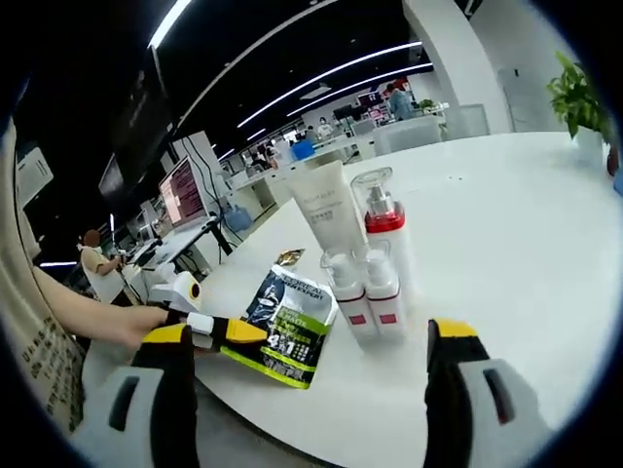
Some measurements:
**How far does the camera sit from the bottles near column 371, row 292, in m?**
0.157 m

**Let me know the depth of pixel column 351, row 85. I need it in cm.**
434.4 cm

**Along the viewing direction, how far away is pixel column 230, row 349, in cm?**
20.0 cm

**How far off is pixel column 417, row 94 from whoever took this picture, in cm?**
383.9 cm

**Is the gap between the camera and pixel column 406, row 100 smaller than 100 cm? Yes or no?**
no

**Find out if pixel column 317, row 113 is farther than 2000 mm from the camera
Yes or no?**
yes

